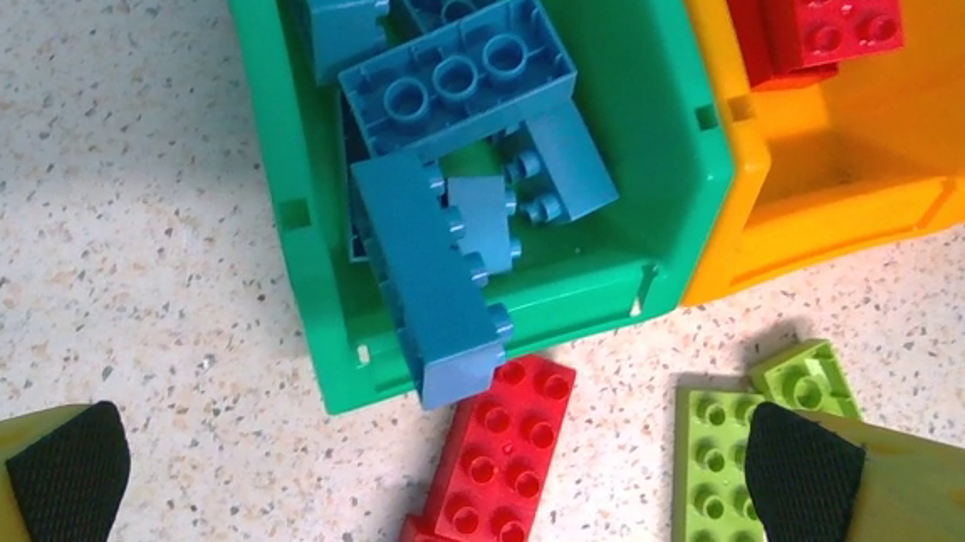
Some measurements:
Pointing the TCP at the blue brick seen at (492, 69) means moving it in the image up.
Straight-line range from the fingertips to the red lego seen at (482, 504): 13.4 centimetres.
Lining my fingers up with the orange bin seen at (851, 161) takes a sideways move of 17.0 centimetres right.
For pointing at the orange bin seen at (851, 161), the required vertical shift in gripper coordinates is down.
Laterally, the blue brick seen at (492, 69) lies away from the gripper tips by 1.5 centimetres right.
